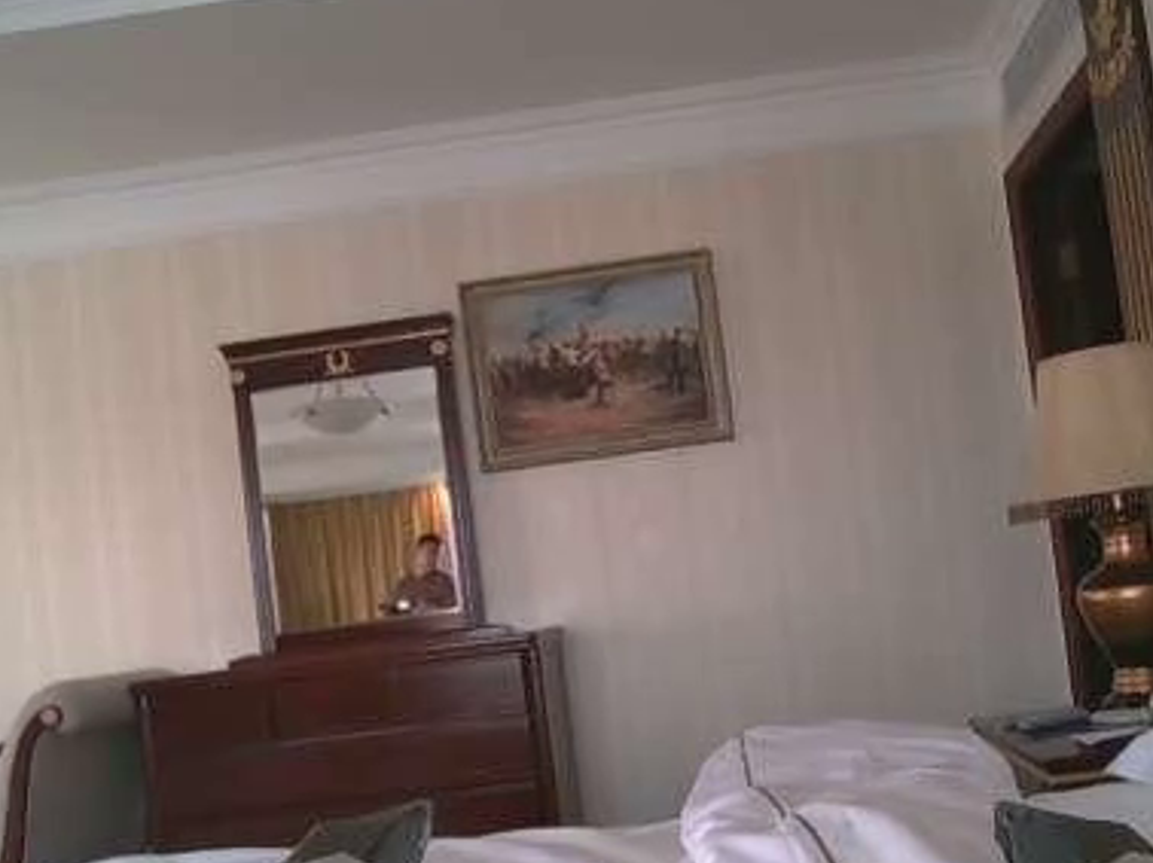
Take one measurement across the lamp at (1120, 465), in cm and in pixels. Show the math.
Real span ≈ 57.7 cm
Edge pixels: (1089, 633), (1144, 345)
Span in pixels = √((1144 − 1089)² + (633 − 345)²) = 293 px
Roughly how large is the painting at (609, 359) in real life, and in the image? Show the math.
Real span ≈ 77.3 cm
Edge pixels: (473, 378), (721, 344)
Span in pixels = √((721 − 473)² + (378 − 344)²) = 250 px
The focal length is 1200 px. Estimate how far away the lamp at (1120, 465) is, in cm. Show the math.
Distance = focal length × real span / span in pixels = 1200 × 57.7 / 293 = 236.3 cm
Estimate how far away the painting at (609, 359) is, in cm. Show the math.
Distance = focal length × real span / span in pixels = 1200 × 77.3 / 250 = 371.0 cm
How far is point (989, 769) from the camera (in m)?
1.506
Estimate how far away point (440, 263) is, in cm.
374.0
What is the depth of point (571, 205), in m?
3.722
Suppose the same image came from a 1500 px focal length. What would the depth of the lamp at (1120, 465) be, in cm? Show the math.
Distance = focal length × real span / span in pixels = 1500 × 57.7 / 293 = 295.4 cm
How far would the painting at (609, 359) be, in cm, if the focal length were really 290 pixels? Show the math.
Distance = focal length × real span / span in pixels = 290 × 77.3 / 250 = 89.7 cm
